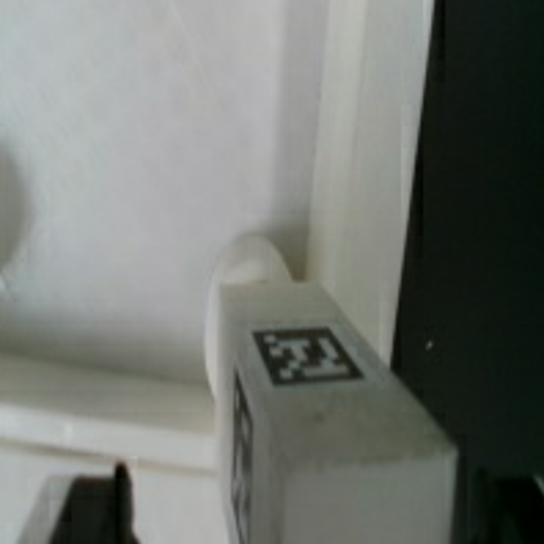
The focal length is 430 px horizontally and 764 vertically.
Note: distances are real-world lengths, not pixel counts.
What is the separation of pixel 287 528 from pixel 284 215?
0.101 meters

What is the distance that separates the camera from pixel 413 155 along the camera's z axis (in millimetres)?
139

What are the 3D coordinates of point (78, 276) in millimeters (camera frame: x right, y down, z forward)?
(-70, 1, 158)

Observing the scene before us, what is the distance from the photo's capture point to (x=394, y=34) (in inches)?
5.27

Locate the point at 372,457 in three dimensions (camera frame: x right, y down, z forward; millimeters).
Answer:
(16, 17, 71)

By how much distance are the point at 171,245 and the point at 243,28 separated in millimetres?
51

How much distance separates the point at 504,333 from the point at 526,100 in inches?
2.12

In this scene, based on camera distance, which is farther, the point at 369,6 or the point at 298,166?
the point at 298,166

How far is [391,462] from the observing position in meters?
0.070

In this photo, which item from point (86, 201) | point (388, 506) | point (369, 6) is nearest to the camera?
point (388, 506)

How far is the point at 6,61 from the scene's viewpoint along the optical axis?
0.484 ft

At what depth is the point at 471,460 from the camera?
7.40 inches

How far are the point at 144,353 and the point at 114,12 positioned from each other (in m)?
0.069

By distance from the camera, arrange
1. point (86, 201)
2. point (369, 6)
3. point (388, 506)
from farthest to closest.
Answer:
point (86, 201)
point (369, 6)
point (388, 506)

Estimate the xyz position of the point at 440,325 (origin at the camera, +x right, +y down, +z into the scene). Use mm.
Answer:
(69, 12, 178)

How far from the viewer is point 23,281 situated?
0.514ft

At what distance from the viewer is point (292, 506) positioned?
69mm

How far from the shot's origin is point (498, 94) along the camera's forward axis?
6.66 inches

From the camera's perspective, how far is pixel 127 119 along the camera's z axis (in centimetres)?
15.4

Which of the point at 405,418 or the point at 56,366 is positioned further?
the point at 56,366

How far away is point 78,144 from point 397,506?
0.129m

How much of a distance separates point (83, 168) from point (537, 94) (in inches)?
6.80

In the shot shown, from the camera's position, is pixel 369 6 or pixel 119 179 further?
pixel 119 179
